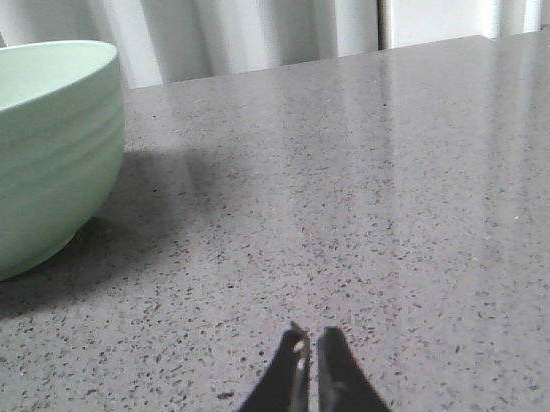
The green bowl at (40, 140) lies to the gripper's left.
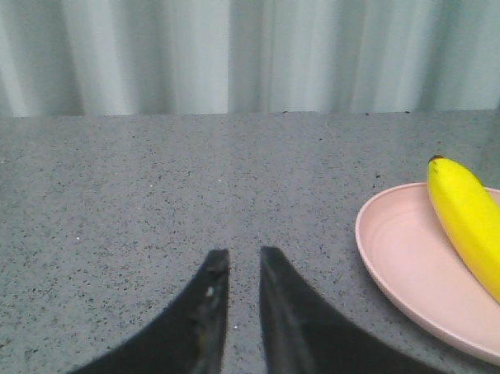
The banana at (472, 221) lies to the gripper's right.
